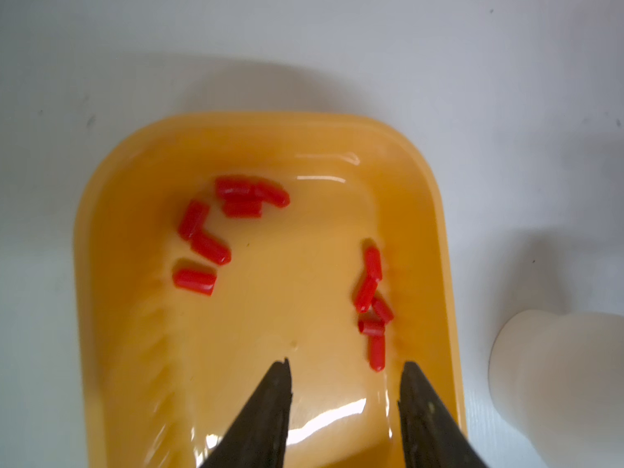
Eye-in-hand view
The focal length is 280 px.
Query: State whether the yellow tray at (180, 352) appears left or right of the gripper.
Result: Left.
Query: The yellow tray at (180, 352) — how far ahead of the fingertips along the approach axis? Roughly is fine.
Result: 5 centimetres.
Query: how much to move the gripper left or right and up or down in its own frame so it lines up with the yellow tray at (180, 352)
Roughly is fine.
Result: Left 10 centimetres; down 5 centimetres.
